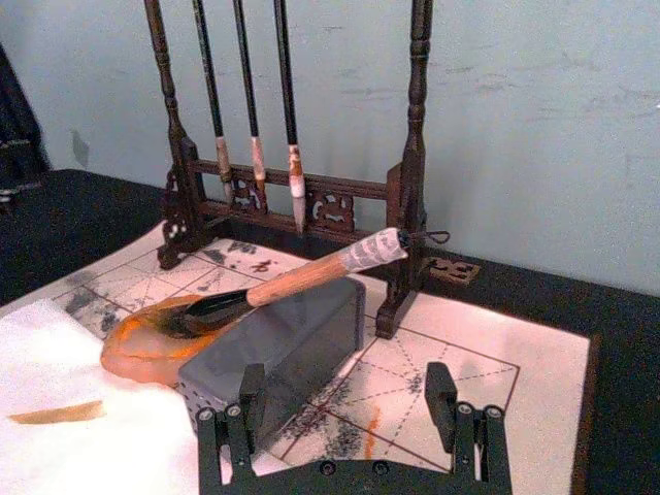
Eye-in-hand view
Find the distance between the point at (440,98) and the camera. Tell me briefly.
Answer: 37.6 cm from the camera.
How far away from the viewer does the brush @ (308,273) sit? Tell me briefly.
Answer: About 20.9 cm.
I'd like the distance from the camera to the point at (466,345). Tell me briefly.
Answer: 30.5 cm.
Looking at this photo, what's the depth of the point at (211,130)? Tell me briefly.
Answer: Depth: 55.7 cm.
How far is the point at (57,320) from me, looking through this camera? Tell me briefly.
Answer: 34.8 cm or so.
